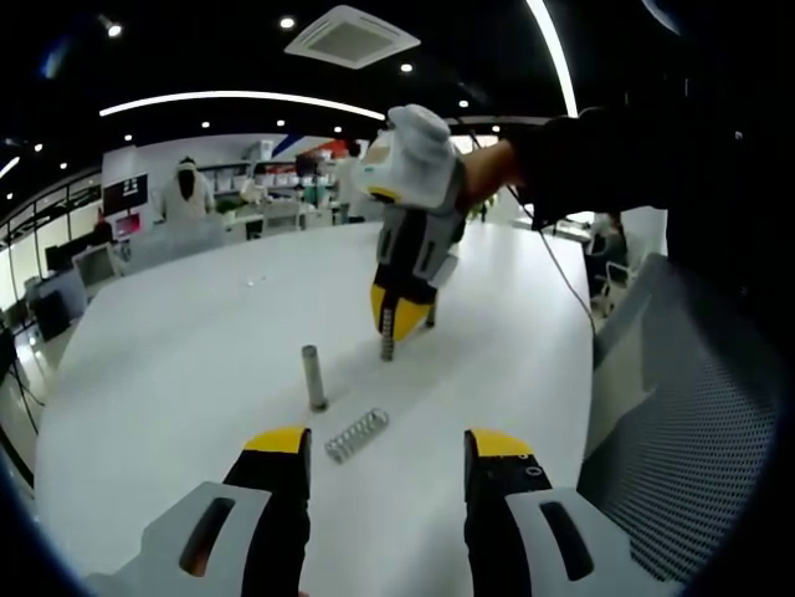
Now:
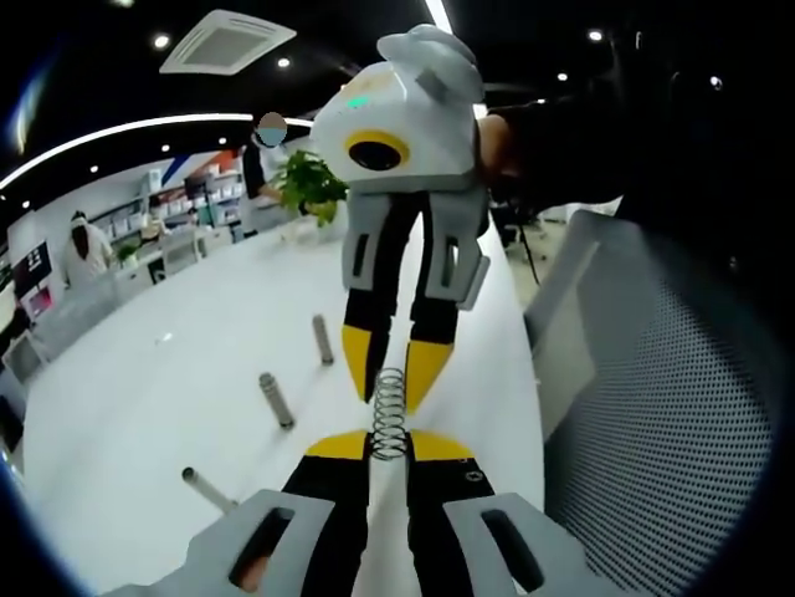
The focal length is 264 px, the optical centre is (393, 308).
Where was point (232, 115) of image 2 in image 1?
[351, 107]
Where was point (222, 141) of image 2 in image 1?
[338, 130]
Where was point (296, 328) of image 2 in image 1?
hidden
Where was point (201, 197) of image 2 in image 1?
[309, 176]
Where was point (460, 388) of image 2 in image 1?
[533, 374]
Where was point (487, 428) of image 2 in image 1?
[548, 406]
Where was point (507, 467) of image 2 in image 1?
[557, 438]
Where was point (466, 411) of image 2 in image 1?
[535, 390]
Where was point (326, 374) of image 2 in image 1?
[426, 338]
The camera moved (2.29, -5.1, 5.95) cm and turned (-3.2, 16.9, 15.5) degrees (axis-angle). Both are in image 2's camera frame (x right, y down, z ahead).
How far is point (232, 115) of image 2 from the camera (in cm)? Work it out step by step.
Same point in image 1: (351, 107)
Lens distortion: too large to triangulate
Depth: about 300.7 cm
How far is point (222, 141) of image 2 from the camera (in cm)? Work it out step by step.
Same point in image 1: (338, 130)
Lens distortion: too large to triangulate
Depth: about 372.4 cm
